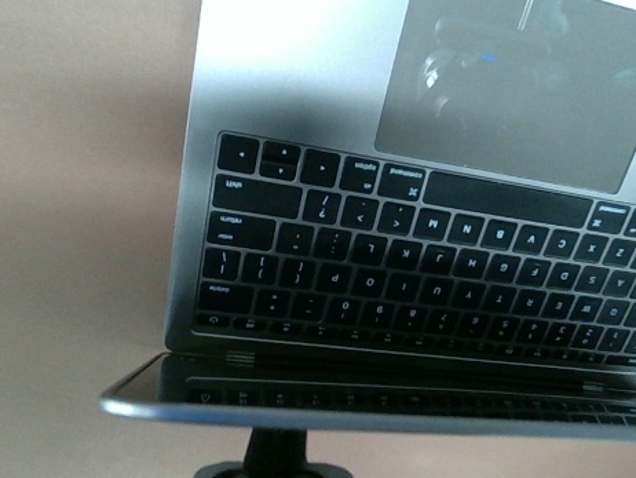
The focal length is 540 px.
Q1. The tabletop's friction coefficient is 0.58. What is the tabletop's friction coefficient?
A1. 0.58

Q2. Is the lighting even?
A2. No, there is a bright glare at the top while the lower part is darker.

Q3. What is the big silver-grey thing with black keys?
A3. It is an open laptop, seen upside down.

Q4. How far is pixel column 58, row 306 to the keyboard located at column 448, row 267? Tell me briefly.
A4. That's roughly 0.20m.

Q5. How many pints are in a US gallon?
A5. There are 8 pints in a US gallon.

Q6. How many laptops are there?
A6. One laptop.

